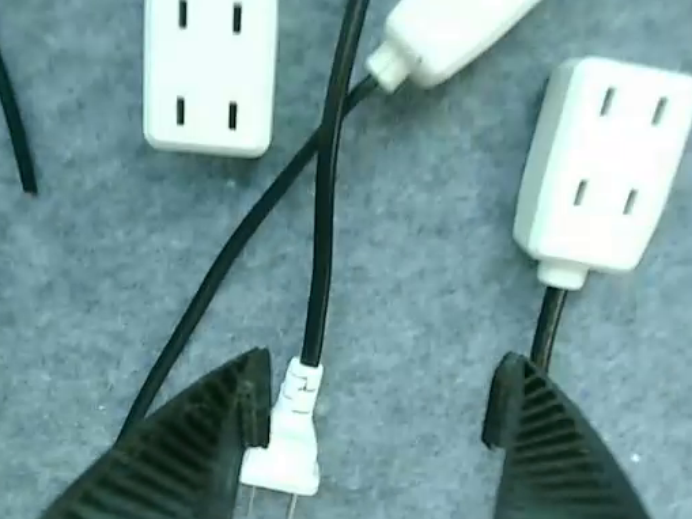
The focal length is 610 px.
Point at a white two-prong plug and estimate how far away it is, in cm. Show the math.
Position in the image: (283, 442)
Opposite edges: (277, 490), (302, 364)
Apparent size = sqrt((302 - 277)**2 + (490 - 364)**2) = 128 px
Physical size ~ 3.6 cm
Depth = focal length * physical size / apparent size = 610 * 3.6 / 128 = 17.2 cm
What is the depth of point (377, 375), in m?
0.176
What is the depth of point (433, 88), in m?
0.158
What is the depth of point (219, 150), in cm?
14.5
